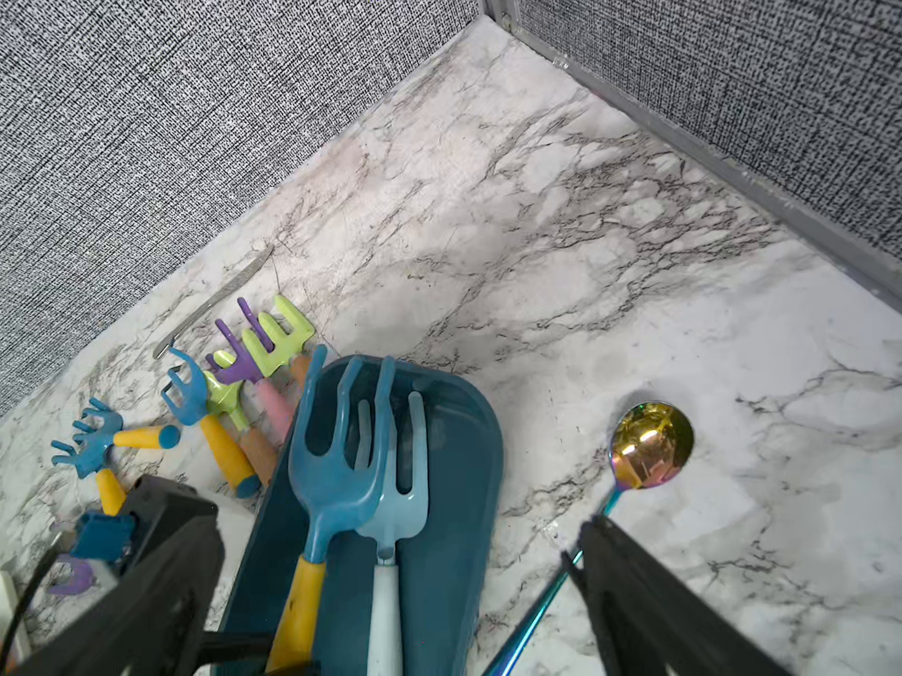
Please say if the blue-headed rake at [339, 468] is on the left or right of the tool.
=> left
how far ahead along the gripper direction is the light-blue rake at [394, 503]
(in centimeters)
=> 14.4
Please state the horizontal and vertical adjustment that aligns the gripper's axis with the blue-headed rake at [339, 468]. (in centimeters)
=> 4.1 to the left and 10.2 down
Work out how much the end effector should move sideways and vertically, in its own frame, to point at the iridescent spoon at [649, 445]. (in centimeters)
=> 14.9 to the right and 7.2 down
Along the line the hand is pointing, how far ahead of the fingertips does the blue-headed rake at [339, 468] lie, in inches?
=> 4.8
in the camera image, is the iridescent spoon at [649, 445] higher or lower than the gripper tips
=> higher
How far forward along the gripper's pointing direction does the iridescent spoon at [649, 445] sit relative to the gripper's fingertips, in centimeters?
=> 11.2
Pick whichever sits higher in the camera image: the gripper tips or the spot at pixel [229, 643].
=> the gripper tips
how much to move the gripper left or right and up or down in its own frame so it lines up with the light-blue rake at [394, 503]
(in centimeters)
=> 0.4 to the left and 15.8 down
